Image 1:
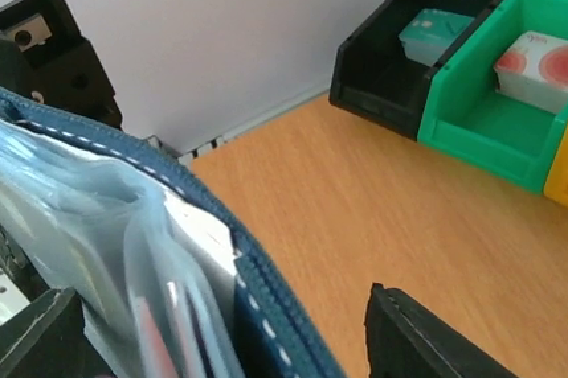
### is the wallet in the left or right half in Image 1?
left

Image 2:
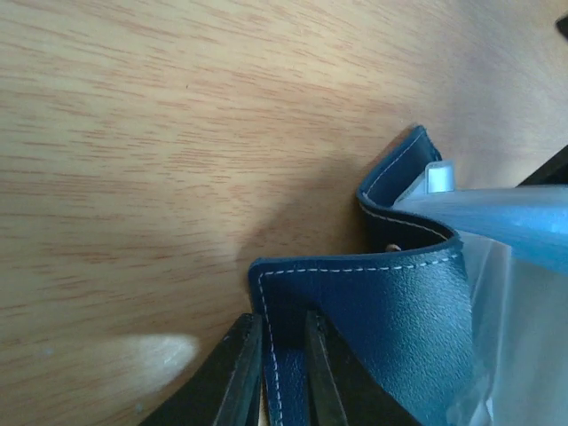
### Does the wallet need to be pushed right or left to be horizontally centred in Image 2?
left

